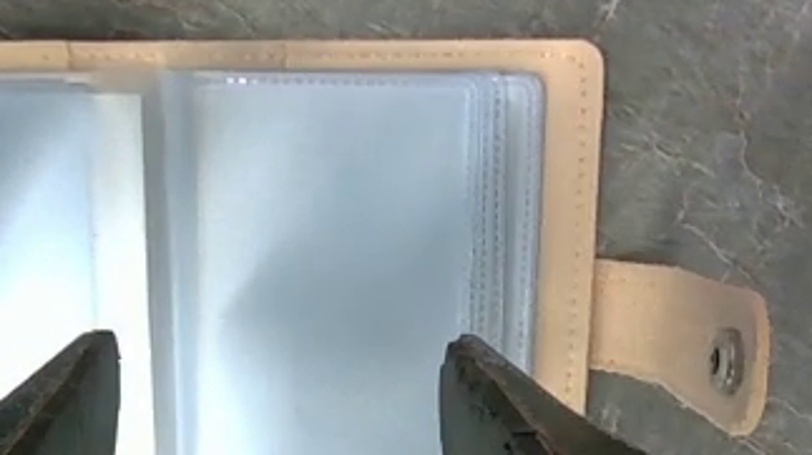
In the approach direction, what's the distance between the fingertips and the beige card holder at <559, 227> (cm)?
3.9 centimeters

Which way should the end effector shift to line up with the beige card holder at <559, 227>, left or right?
right

